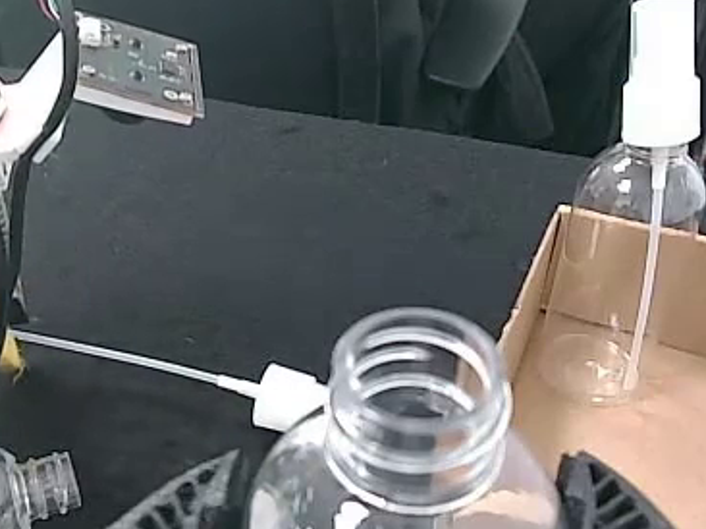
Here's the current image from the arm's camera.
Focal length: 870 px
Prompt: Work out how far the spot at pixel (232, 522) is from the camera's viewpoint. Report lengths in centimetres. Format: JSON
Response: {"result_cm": 11.7}

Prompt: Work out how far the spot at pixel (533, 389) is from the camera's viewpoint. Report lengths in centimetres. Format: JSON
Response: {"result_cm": 33.8}

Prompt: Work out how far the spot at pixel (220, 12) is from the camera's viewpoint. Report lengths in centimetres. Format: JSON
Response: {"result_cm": 75.4}

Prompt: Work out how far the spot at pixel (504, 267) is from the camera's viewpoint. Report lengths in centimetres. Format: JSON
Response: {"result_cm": 40.1}

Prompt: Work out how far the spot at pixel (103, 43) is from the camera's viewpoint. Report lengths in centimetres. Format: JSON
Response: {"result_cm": 26.0}

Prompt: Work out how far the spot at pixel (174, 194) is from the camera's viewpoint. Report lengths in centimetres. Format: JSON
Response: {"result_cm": 44.4}

